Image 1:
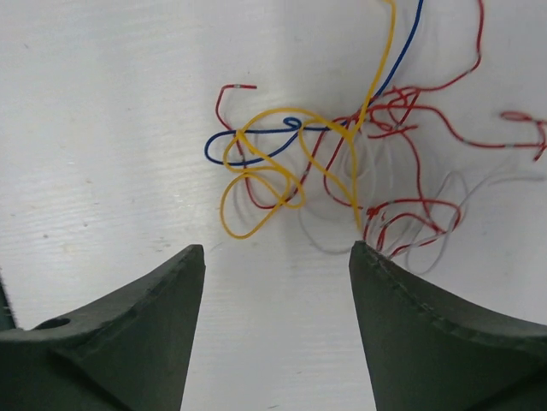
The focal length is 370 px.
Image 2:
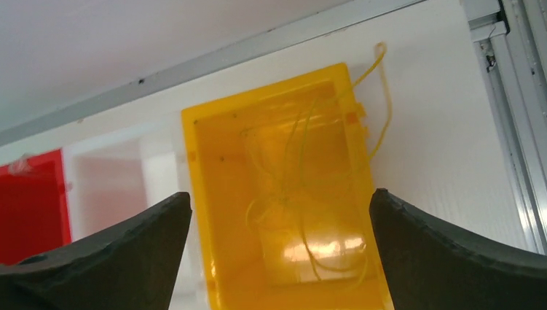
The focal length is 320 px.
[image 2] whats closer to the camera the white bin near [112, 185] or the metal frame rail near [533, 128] The metal frame rail is closer to the camera.
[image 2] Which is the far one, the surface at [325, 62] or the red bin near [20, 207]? That's the red bin near [20, 207].
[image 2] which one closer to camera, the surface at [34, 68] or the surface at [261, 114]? It's the surface at [261, 114].
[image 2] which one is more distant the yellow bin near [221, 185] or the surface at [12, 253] The surface at [12, 253] is deeper.
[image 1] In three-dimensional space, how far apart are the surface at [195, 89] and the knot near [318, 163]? Best guess: 78 millimeters.
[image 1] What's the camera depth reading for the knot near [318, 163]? The camera is 204 millimeters from the knot near [318, 163].
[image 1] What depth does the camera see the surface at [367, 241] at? Roughly 212 millimeters from the viewpoint.
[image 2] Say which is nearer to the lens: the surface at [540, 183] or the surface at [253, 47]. The surface at [540, 183] is nearer.
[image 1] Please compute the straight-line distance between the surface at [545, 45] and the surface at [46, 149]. Around 275 millimeters, point to point.
